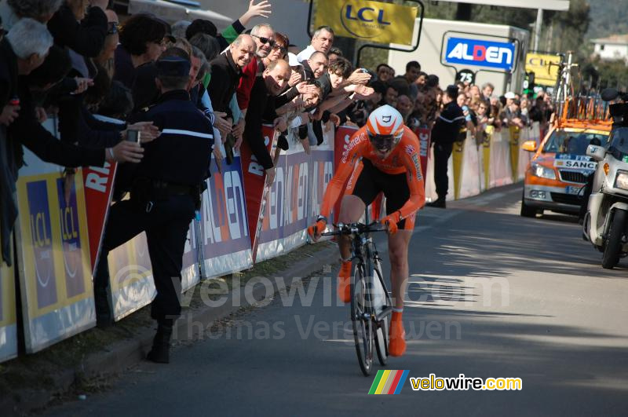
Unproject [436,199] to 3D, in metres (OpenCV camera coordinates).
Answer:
(2.55, -0.18, 21.97)

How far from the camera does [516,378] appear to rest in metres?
7.77

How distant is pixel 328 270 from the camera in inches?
499

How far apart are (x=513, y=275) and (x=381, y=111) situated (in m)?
6.14

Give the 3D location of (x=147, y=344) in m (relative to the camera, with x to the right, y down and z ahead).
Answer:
(-1.21, 0.99, 7.64)

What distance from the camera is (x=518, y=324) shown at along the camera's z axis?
32.8 feet

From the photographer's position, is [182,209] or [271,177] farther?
[271,177]

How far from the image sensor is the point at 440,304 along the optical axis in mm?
10703

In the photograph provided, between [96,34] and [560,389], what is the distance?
4.11m

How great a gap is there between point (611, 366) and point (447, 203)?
1487 cm

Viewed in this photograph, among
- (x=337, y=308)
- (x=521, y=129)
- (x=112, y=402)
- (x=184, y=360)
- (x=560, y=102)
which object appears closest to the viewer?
(x=112, y=402)

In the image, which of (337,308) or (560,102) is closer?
(337,308)

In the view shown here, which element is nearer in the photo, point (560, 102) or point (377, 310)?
point (377, 310)

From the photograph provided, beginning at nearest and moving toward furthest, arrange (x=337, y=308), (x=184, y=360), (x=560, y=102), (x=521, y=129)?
(x=184, y=360), (x=337, y=308), (x=560, y=102), (x=521, y=129)

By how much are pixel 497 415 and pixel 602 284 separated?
724 cm

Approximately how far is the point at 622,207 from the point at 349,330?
682 centimetres

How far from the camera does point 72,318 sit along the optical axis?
707 cm

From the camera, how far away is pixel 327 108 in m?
13.6

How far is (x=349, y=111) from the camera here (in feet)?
52.6

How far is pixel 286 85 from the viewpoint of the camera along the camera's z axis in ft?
38.5

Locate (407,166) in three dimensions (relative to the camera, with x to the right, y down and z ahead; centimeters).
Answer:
(73, -32, 818)

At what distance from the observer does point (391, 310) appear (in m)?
8.06

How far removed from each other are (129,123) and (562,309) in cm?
562
